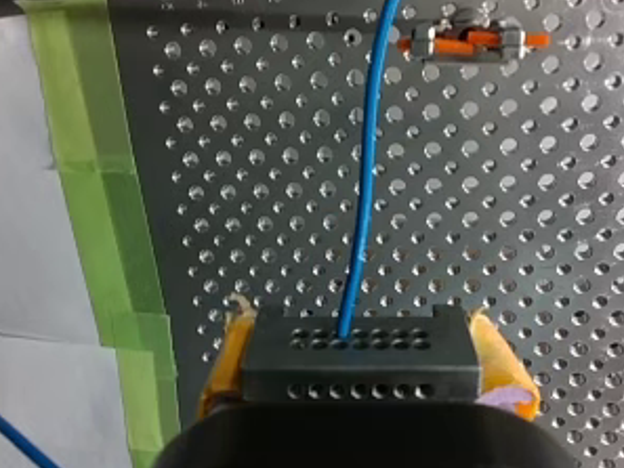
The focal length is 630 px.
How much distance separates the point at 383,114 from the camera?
34.1 cm

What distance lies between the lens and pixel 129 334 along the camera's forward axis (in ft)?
1.388

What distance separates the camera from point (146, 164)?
38.1 cm

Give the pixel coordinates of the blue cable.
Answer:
[366,181]

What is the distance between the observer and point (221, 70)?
0.353 meters

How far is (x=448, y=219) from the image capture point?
35.1 cm

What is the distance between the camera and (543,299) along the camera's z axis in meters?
0.354

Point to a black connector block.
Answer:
(360, 368)

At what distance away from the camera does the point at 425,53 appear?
0.176 meters

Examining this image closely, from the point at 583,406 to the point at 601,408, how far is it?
0.035 ft

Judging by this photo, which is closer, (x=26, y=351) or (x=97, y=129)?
(x=97, y=129)

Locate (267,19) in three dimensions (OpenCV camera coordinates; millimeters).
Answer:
(-23, -113, 339)

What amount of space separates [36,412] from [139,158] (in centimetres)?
21.7

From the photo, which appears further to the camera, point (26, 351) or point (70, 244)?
point (26, 351)

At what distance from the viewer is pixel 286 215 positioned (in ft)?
1.219

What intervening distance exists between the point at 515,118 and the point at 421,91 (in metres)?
0.051

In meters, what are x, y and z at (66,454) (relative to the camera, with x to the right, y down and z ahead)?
(-0.180, 0.162, 0.475)

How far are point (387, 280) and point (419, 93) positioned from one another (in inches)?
4.29

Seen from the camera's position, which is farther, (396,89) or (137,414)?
(137,414)
